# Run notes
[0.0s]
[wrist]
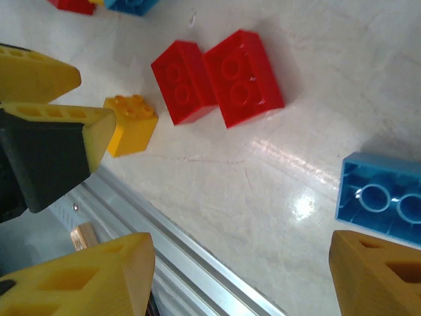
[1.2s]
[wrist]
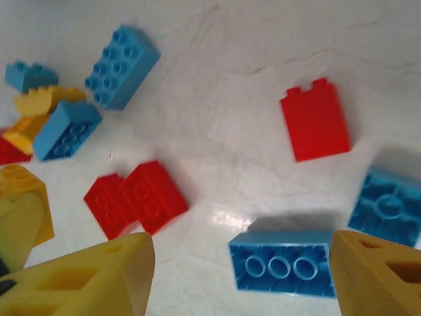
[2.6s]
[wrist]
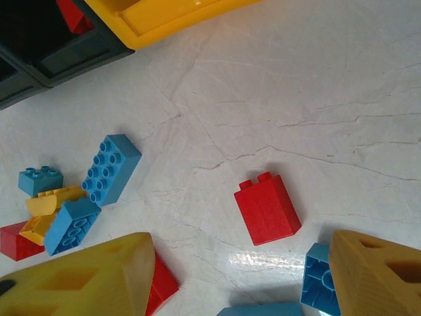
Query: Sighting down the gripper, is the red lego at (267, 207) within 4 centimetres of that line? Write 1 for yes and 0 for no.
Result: 0
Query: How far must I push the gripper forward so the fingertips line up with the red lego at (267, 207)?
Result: 8.5 centimetres
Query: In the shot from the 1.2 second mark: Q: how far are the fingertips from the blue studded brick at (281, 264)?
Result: 9.8 centimetres
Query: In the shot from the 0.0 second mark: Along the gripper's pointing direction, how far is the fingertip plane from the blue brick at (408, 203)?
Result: 3.4 centimetres
